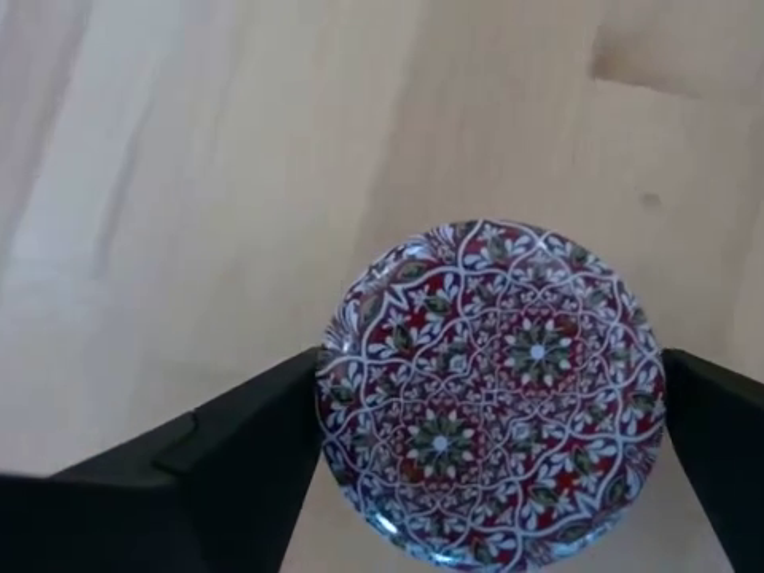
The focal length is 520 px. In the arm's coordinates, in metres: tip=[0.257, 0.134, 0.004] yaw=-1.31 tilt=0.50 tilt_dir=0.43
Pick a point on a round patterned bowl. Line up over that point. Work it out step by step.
Round patterned bowl: pixel (492, 368)
Spot straight below the gripper: (503, 370)
Gap right in the image ≈ -0.002 m
Gap up in the image ≈ 0.001 m
Image right, in the arm's axes = (cos(yaw), sin(yaw)) = (cos(-1.31), sin(-1.31)) = (0.258, -0.966)
Image up, in the arm's axes = (-sin(yaw), cos(yaw)) = (0.966, 0.258)
Move = gap right * image right + gap up * image up = -0.002 * (0.258, -0.966) + 0.001 * (0.966, 0.258) = (0.000, 0.002) m
Goal = tip + move = (0.257, 0.134) + (0.000, 0.002) = (0.257, 0.136) m
Distance to move = sqrt(0.000^2 + 0.002^2) = 0.002 m
Lined up before moving (within 0.02 m)? 0.002 < 0.02, so yes
